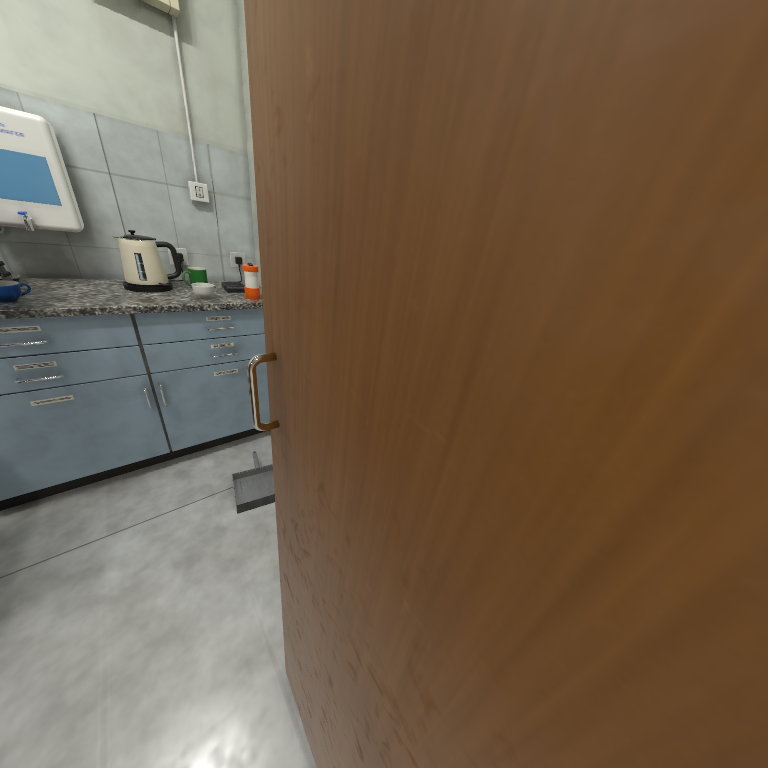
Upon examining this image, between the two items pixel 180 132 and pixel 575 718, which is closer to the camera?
pixel 575 718

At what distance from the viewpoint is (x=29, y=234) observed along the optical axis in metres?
1.163

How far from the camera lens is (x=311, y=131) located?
0.596 ft

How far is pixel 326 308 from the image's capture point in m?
0.211

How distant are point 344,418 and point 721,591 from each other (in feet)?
0.632

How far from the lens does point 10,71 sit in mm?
988

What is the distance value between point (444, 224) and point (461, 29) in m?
0.059

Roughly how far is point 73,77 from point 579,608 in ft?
6.611

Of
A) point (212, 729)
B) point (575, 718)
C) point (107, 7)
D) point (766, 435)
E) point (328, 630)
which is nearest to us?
point (766, 435)

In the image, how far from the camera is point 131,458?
1345 millimetres

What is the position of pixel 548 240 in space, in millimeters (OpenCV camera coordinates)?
(51, -45, 87)

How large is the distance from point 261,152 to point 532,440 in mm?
319

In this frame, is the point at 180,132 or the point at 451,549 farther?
the point at 180,132

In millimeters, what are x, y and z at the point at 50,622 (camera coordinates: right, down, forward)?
(-1075, 769, 906)

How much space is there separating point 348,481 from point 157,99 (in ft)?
6.220

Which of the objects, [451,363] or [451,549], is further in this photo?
[451,549]

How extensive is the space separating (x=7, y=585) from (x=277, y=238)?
1.626m

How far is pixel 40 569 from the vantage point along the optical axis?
102.4 centimetres

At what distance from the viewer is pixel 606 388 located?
0.272 feet

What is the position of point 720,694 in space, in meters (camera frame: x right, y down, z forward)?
(0.091, 0.084, 0.076)

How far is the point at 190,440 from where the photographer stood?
58.47 inches

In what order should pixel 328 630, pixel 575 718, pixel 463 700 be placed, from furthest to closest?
pixel 328 630, pixel 463 700, pixel 575 718

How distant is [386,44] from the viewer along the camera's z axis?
0.400 feet
